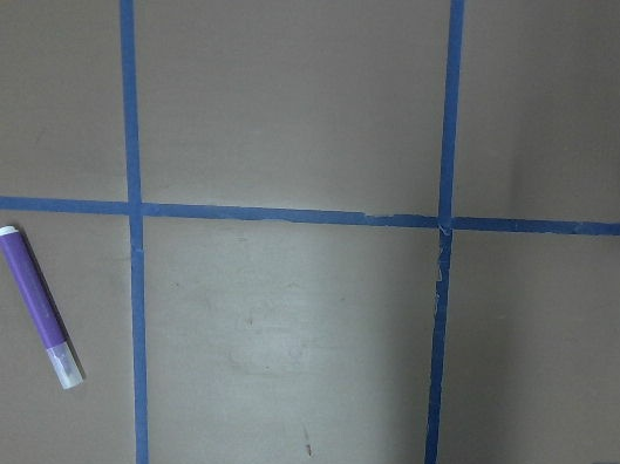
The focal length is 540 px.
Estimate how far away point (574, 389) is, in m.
0.453
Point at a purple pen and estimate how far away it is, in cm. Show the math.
Position in the image: (14, 248)
Endpoints: (5, 227), (73, 385)
Span in the image = √((73 - 5)² + (385 - 227)²) = 172 px
Real span ≈ 13.3 cm
Distance from the camera = focal length × real span / span in the image = 540 × 13.3 / 172 = 41.8 cm
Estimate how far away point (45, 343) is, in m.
0.426
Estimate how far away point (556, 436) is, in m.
0.461
